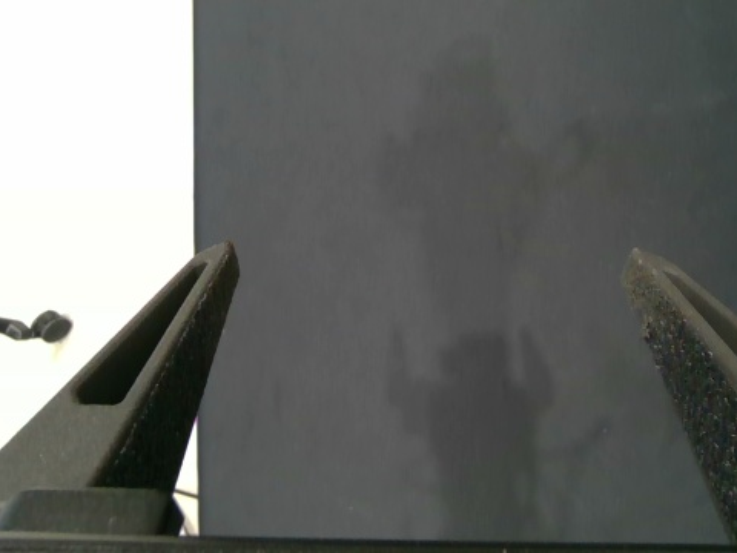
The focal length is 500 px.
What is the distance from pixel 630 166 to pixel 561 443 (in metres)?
0.239

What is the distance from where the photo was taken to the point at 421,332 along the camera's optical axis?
0.439 meters

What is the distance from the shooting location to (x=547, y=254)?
16.49 inches

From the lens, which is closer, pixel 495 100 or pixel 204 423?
pixel 495 100

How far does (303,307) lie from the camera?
46.3 centimetres

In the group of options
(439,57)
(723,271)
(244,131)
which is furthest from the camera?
(244,131)

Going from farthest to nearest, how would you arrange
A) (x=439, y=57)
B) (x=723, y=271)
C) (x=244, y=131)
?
(x=244, y=131)
(x=439, y=57)
(x=723, y=271)

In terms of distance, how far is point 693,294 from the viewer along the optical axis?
101 millimetres

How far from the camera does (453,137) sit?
442 millimetres

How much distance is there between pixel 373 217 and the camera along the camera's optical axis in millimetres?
454

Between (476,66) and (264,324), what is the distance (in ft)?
1.000

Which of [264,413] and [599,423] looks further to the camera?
[264,413]

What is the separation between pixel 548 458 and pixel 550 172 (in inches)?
9.53

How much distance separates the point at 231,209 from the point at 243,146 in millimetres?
62

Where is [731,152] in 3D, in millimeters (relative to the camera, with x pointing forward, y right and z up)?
(393, 298, 102)

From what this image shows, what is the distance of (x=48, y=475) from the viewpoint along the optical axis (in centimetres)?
6.3

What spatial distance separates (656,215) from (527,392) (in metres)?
0.182

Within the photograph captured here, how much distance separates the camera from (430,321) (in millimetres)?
438

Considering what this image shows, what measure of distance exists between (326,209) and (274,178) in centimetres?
6.1

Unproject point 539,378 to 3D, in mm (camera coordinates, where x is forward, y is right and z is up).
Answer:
(415, 145, -86)

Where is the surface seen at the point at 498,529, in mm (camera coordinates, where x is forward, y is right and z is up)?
(414, 110, -213)

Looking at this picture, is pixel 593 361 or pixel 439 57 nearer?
pixel 593 361

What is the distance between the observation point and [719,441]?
0.276ft
